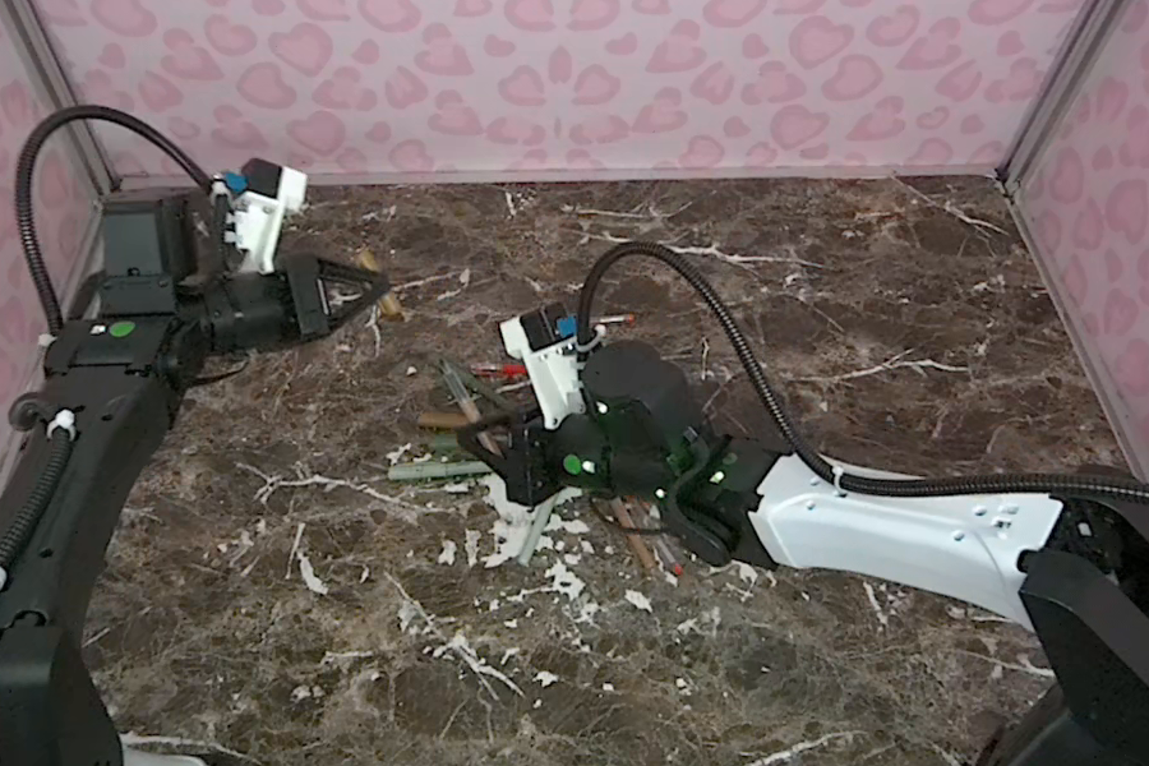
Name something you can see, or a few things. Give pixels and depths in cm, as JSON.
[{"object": "green pen", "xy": [521, 410], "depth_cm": 75.4}, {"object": "green pen", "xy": [424, 469], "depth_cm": 96.3}]
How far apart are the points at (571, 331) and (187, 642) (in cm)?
46.9
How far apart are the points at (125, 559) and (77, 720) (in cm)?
52.2
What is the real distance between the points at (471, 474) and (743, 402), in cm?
30.0
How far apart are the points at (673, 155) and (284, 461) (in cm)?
62.1
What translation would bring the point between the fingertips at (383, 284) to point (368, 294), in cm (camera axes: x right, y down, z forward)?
-1.0, 0.8, -2.1
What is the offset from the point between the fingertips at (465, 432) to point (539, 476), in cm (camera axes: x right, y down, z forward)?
6.1, 1.9, -8.4
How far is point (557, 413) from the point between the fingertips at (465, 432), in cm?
10.9
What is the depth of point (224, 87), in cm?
116.3
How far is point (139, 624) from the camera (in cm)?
87.7
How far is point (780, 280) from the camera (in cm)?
112.4
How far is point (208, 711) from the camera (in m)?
0.830
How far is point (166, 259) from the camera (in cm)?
65.1
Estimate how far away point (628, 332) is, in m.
1.079
